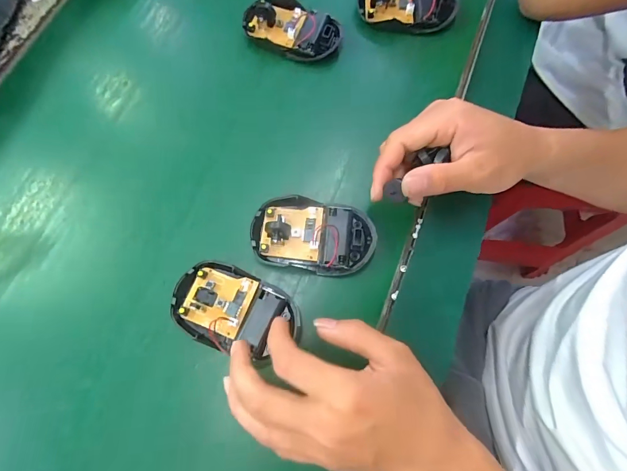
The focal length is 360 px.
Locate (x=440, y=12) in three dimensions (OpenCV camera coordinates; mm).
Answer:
(123, -216, 350)

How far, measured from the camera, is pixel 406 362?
0.746ft

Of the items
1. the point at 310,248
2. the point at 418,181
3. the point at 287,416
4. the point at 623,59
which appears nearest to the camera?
the point at 287,416

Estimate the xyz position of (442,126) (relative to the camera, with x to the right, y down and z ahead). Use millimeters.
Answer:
(88, -74, 245)

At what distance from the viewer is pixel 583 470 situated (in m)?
0.28

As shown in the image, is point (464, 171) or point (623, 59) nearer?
point (464, 171)

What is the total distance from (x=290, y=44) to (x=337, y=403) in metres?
0.31

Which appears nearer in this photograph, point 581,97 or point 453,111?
point 453,111

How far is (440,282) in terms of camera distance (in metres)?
0.29

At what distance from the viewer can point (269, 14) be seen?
0.34m

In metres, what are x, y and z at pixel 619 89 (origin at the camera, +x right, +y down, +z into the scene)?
(0.415, -0.198, 0.490)

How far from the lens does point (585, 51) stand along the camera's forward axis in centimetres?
52.3

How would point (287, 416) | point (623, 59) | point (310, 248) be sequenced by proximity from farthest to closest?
point (623, 59) > point (310, 248) > point (287, 416)

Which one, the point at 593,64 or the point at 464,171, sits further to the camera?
the point at 593,64

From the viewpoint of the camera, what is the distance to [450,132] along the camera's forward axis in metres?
0.25

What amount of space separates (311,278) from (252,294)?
0.162 ft

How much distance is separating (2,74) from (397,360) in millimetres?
428

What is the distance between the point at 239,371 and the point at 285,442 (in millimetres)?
50

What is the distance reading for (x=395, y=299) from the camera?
0.939 ft

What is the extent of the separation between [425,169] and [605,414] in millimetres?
225

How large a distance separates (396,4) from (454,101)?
17.6 centimetres

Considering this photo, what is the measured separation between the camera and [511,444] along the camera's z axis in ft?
1.09

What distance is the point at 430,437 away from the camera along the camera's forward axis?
21.4 centimetres
